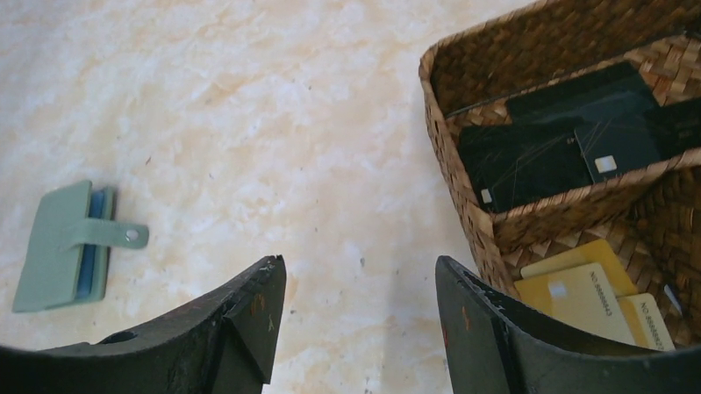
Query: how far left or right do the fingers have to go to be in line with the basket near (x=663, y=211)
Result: Centering the tool tip on the basket calls for a sideways translation of 15.3cm to the right.
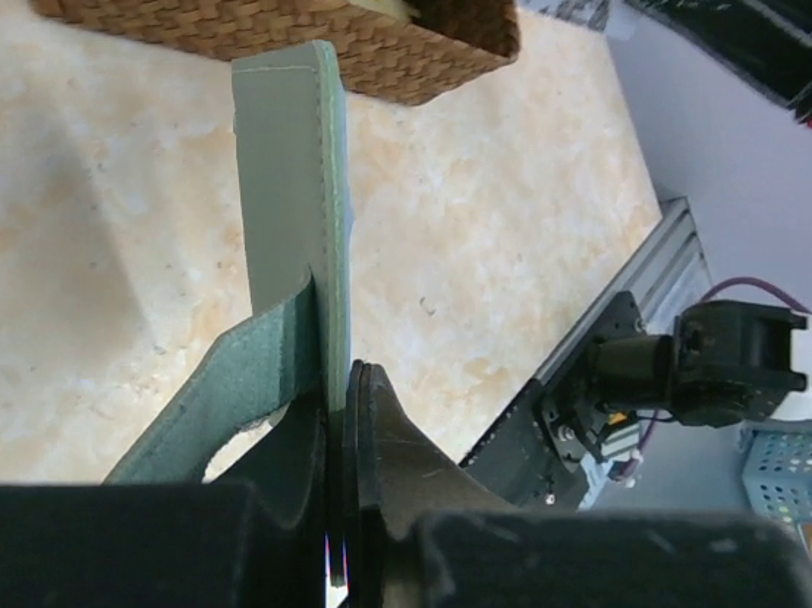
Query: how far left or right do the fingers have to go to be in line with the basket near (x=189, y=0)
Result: Centering the tool tip on the basket near (x=189, y=0) calls for a sideways translation of 6.9cm to the left.
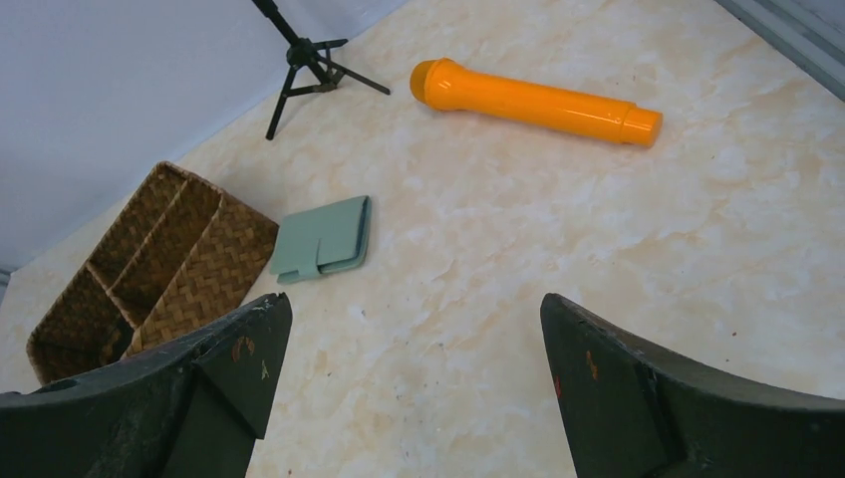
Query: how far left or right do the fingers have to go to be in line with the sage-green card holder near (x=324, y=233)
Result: Centering the tool tip on the sage-green card holder calls for a sideways translation of 9.2cm to the left.
